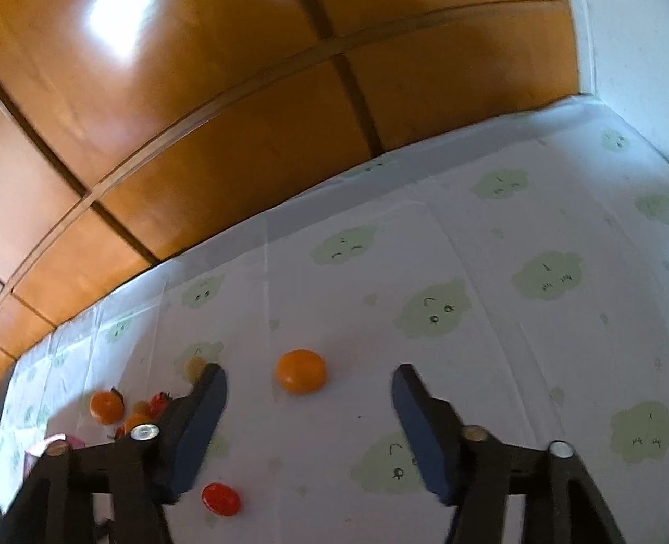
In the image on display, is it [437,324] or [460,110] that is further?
[460,110]

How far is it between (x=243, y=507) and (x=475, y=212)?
1.087 ft

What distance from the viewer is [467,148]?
0.35 metres

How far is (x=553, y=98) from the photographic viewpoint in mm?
350

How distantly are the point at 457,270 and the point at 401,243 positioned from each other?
0.06 m

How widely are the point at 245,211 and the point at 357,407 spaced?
31.2cm

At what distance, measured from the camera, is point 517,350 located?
0.20 m

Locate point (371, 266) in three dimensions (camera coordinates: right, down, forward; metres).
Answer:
(0.034, -0.005, 0.296)

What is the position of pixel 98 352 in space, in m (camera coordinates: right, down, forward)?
(-0.353, 0.120, 0.374)

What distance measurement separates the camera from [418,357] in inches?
8.95

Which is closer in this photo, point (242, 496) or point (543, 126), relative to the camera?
point (242, 496)

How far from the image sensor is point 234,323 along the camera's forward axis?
0.31m

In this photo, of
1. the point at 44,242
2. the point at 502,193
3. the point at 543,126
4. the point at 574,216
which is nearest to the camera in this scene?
the point at 574,216

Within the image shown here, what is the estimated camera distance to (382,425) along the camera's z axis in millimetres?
204

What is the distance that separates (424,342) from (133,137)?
0.39 m

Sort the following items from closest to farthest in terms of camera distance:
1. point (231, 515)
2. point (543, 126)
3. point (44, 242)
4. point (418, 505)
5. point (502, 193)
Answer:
point (418, 505) < point (231, 515) < point (502, 193) < point (543, 126) < point (44, 242)

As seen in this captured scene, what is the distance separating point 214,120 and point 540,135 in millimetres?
402

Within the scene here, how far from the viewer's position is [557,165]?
0.28m

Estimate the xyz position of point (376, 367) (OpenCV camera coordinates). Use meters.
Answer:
(0.032, 0.072, 0.234)

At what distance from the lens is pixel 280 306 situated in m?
0.30

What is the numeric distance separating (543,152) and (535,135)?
3.8 cm

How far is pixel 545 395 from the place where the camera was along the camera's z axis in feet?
0.56

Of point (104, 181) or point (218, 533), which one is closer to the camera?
point (218, 533)
